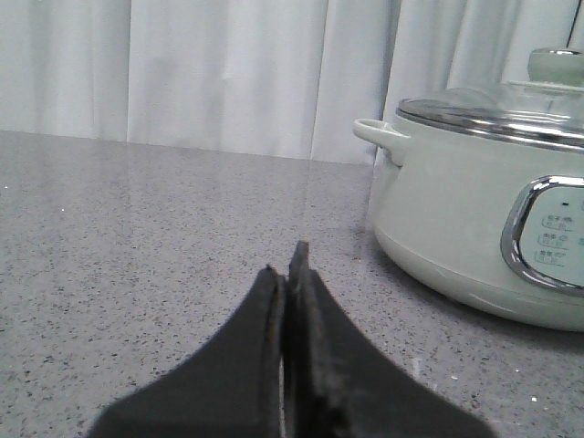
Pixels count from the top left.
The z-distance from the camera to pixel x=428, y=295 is 35.1 centimeters.
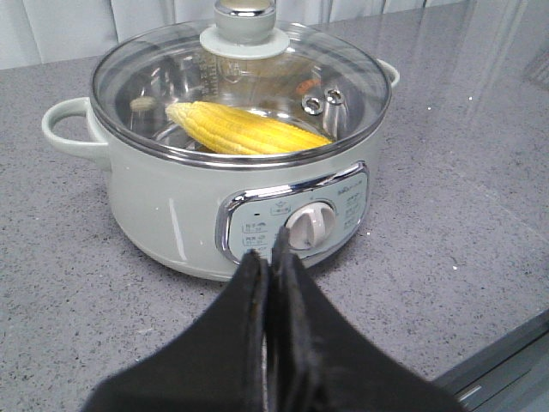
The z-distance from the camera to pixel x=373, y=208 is 42.9 centimeters.
